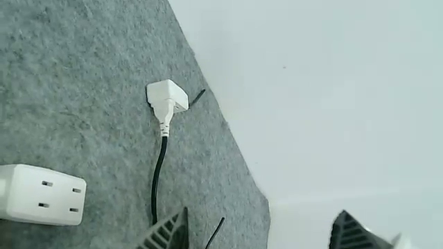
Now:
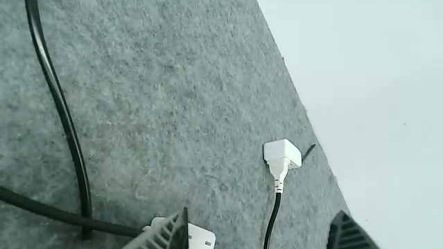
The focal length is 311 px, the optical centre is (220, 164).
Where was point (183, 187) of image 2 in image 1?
[38, 130]
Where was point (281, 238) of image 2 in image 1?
[173, 183]
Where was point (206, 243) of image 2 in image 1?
[73, 190]
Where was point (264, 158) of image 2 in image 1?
[148, 100]
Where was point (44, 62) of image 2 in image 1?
out of view
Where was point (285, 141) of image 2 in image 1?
[169, 81]
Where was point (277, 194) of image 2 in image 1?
[163, 138]
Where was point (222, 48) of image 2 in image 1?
out of view
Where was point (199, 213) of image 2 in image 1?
[63, 160]
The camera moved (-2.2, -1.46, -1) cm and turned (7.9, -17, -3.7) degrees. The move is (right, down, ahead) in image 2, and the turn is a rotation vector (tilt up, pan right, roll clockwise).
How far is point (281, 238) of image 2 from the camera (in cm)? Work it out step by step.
In image 1: (173, 183)
Lens distortion: small
With the camera's turn undone = (173, 183) rotated by (-7.9, 17, 3.7) degrees = (263, 227)
Parallax in x = 263 - 281 = -18 px
Pixels from centre = 263 - 220 = 43 px
Depth = (focal length · move right - pixels from centre · move ahead) / parallax = (311 · (-2.2) - 43 · (-1)) / (-18) = (-684.2 - (-43)) / (-18) = -641.2 / (-18) = 35.6 cm
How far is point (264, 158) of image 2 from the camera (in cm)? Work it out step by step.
In image 1: (148, 100)
Lens distortion: small
With the camera's turn undone = (148, 100) rotated by (-7.9, 17, 3.7) degrees = (245, 144)
Parallax in x = 245 - 264 = -19 px
Pixels from centre = 245 - 220 = 25 px
Depth = (focal length · move right - pixels from centre · move ahead) / parallax = (311 · (-2.2) - 25 · (-1)) / (-19) = (-684.2 - (-25)) / (-19) = -659.2 / (-19) = 34.7 cm
